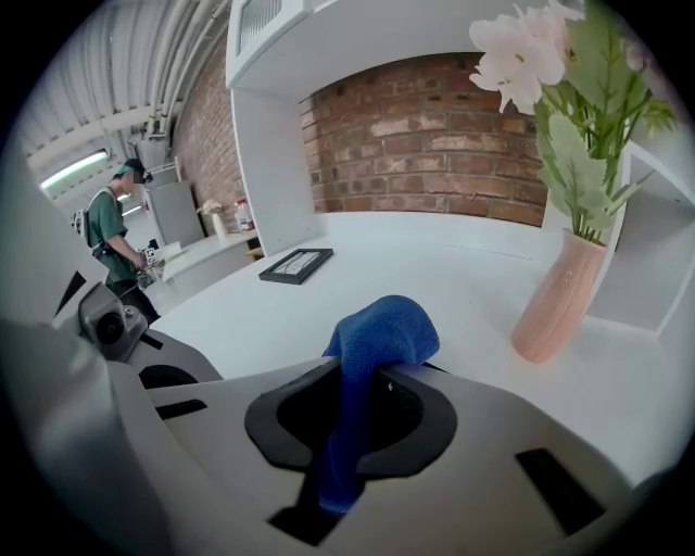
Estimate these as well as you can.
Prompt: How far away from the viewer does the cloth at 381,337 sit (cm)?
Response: ~9.6 cm

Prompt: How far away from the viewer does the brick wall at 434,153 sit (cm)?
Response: ~36.2 cm

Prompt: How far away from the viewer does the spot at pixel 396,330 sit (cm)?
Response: ~10.0 cm

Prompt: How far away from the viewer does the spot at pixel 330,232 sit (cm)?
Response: ~58.0 cm

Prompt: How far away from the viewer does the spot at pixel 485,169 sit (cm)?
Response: ~31.5 cm

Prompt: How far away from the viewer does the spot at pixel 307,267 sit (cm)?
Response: ~33.3 cm

